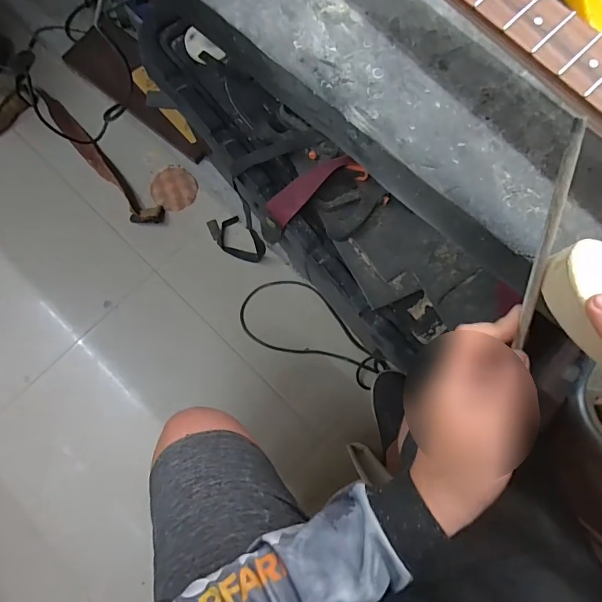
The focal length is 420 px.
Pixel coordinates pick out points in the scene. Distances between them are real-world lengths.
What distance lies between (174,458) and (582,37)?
556 millimetres

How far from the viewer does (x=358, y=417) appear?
1014 mm

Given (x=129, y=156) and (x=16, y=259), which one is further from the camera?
(x=16, y=259)

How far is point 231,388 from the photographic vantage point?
1069 mm

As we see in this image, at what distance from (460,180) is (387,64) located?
116mm

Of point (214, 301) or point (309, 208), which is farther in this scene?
point (214, 301)

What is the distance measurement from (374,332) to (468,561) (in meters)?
0.327

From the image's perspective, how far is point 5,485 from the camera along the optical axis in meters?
1.049

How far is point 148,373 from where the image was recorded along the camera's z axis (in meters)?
1.160

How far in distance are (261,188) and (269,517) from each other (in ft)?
1.625

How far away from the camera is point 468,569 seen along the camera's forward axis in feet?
1.354

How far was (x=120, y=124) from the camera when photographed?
113.5cm

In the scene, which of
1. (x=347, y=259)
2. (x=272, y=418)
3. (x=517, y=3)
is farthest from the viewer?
(x=272, y=418)

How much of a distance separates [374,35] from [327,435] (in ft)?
2.841

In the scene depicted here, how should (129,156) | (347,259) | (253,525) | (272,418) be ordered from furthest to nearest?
1. (129,156)
2. (272,418)
3. (347,259)
4. (253,525)

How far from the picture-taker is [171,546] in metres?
0.449

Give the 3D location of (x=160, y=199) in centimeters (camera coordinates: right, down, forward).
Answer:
(-38.8, -28.0, 113.8)

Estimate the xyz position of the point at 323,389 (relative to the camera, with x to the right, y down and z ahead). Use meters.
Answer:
(0.056, 0.219, 1.034)

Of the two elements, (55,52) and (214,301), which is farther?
(55,52)

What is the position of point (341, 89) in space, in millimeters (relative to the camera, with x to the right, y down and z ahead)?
(33, -172, 337)

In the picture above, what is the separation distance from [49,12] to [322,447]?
1.607 meters

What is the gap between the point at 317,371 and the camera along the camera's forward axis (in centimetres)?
104.1

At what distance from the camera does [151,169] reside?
1145mm
